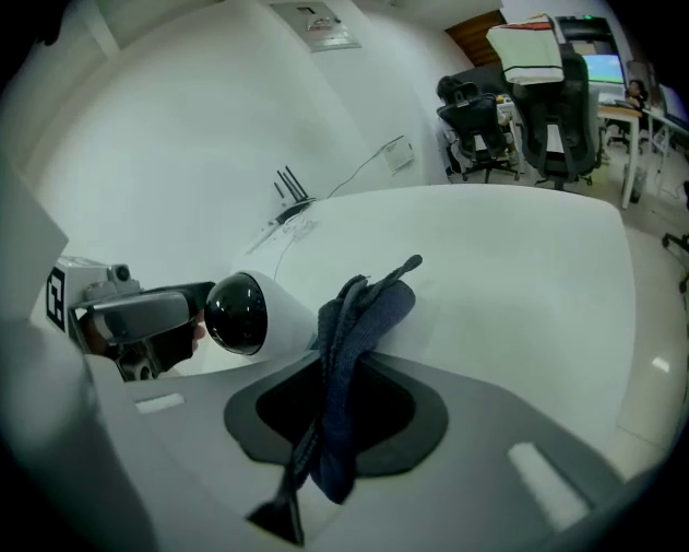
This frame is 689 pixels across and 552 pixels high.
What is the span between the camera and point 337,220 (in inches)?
16.07

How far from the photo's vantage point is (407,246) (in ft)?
0.67

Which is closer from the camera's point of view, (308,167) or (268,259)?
(268,259)

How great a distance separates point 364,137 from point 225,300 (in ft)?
3.86

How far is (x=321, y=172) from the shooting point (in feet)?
3.21

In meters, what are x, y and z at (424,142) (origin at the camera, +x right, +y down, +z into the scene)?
(0.693, -1.137, 1.105)

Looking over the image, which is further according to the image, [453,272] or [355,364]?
[453,272]

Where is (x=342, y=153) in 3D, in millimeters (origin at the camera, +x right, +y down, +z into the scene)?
(-10, -794, 924)

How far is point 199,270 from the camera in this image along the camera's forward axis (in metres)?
0.79

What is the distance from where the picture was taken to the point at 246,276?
4.30 inches

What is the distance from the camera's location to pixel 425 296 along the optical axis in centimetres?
14.2

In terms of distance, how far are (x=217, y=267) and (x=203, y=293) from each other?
940mm

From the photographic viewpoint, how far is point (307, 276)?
291mm

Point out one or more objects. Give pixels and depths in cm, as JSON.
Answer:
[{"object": "cloth", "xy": [360, 312], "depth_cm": 10.3}]

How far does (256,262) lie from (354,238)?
441 millimetres

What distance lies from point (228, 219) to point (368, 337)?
1.05 metres

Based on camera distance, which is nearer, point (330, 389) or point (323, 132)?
point (330, 389)

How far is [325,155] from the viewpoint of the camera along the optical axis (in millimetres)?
950
